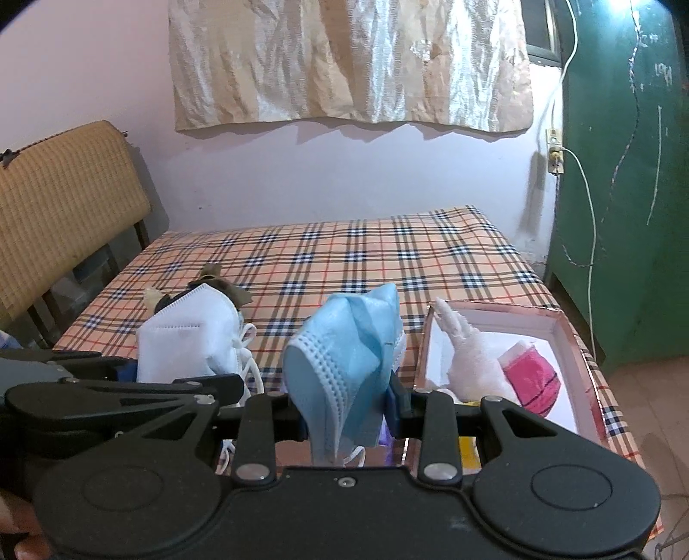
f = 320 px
Q1. Tell me the distance from the viewpoint to the crumpled blue surgical mask near 349,353.
(1) 0.03 m
(2) 0.10 m
(3) 0.01 m
(4) 0.05 m
A1. 2

Q2. Next, the distance between the white plush toy near 470,358 and the crumpled blue surgical mask near 349,353.
(1) 0.13 m
(2) 0.22 m
A2. 2

Q3. the depth at the open pink-rimmed box near 573,340?
(1) 0.32 m
(2) 0.05 m
(3) 0.17 m
(4) 0.09 m
A3. 1

Q4. Which is the more faraway one, the plaid tablecloth near 345,250 or the white plush toy near 470,358?
(1) the plaid tablecloth
(2) the white plush toy
A4. 1

Q5. How far from the camera would you say pixel 515,490 is?
(1) 0.02 m
(2) 0.03 m
(3) 0.05 m
A5. 3

Q6. Where along the depth axis is pixel 153,66, counting from the camera?
(1) 0.82 m
(2) 1.86 m
(3) 1.23 m
(4) 2.80 m
A6. 1

Q7. I want to know how far pixel 416,46 is from the camera.
(1) 1.26 m
(2) 0.78 m
(3) 2.02 m
(4) 0.49 m
A7. 2

Q8. For pixel 551,354 and pixel 334,242, which is farther from the camera?
(1) pixel 334,242
(2) pixel 551,354
A8. 1

